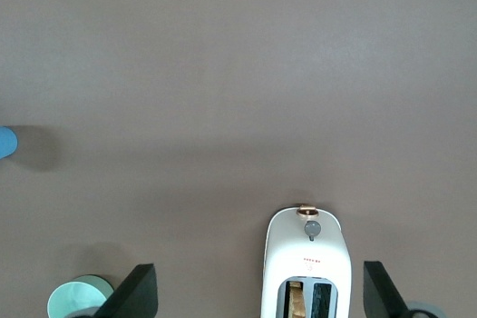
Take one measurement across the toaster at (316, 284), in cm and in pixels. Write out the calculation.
True size ≈ 13.0 cm
Edges: (263, 278), (350, 289)
Size in pixels = √((350 − 263)² + (289 − 278)²) = 88 px
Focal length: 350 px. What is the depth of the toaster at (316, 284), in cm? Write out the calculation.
Distance = focal length × true size / size in pixels = 350 × 13.0 / 88 = 51.7 cm
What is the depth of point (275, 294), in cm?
52.0
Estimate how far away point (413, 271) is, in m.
0.672
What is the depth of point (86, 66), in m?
0.632
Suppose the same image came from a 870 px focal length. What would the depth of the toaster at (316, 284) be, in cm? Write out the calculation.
Distance = focal length × true size / size in pixels = 870 × 13.0 / 88 = 128.5 cm
